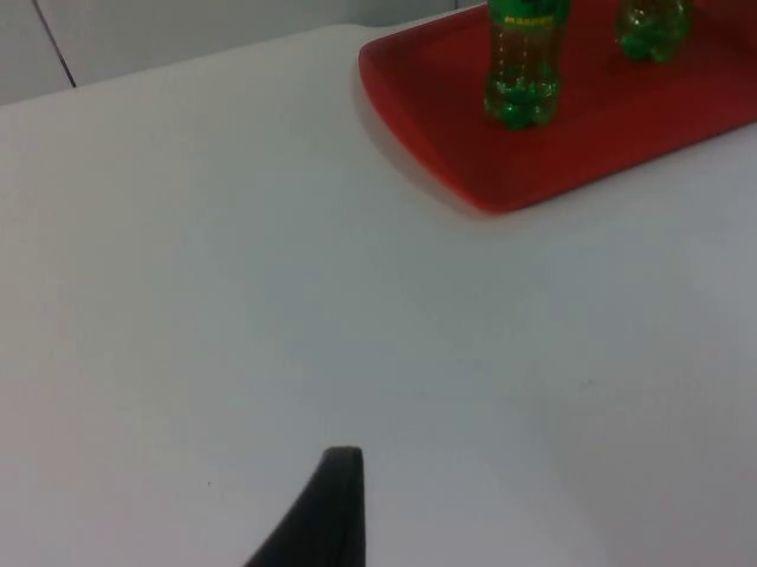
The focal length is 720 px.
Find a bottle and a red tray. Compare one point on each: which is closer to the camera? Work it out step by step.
Bottle: at (526, 26), depth ≈ 53.6 cm
Red tray: at (627, 112), depth ≈ 61.9 cm
Compare the depths: 53.6 < 61.9
Closer: bottle
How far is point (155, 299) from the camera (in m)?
0.527
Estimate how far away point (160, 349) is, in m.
0.498
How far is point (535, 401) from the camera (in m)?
0.450
